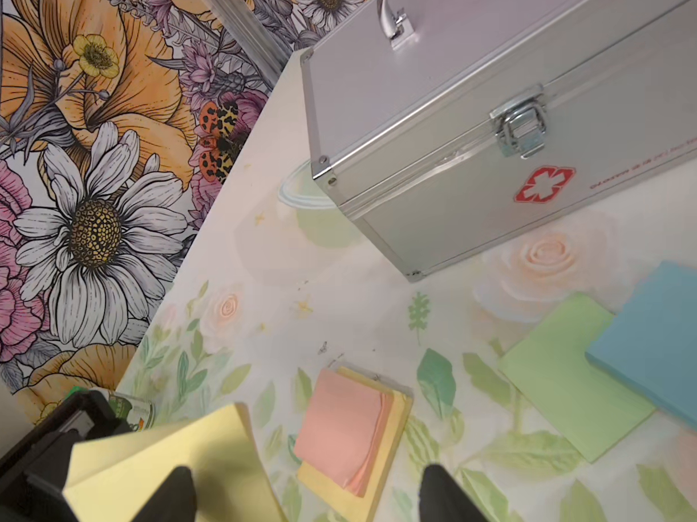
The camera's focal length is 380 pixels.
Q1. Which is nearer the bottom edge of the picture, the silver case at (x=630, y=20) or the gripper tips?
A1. the gripper tips

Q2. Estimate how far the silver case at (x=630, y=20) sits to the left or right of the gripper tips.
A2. 16.9 centimeters to the right

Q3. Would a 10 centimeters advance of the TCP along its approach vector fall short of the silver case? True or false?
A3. true

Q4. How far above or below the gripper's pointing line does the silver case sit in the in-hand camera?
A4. 10.3 centimeters up

